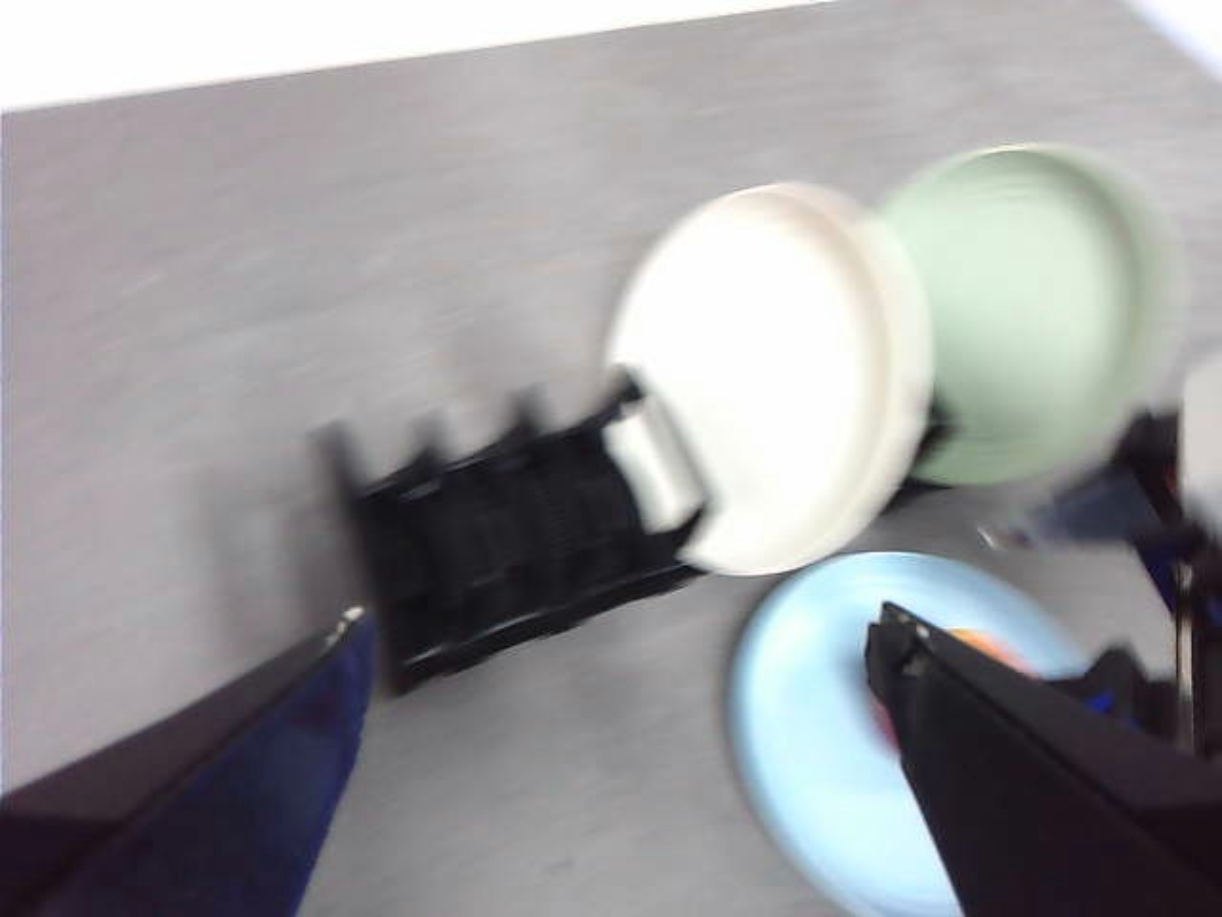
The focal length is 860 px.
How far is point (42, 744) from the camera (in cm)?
40.9
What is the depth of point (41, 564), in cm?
45.6
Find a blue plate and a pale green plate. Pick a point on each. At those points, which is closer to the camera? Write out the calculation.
Blue plate: at (829, 793), depth ≈ 44.3 cm
Pale green plate: at (1041, 256), depth ≈ 51.0 cm
Depths: 44.3 < 51.0
Closer to the camera: blue plate
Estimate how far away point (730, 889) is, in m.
0.414
